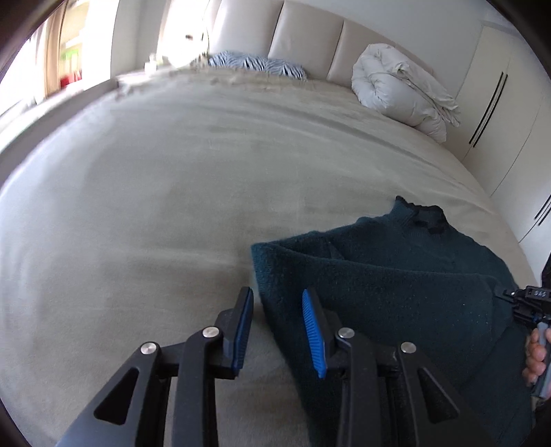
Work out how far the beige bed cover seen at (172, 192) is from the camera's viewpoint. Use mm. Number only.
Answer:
177
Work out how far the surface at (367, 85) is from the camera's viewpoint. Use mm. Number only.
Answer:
1116
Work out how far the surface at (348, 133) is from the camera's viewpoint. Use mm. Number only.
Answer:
448
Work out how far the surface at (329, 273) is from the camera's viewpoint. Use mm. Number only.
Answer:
143
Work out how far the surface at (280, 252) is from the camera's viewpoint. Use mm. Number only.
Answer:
140
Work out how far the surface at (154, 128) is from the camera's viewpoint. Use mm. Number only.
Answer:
269
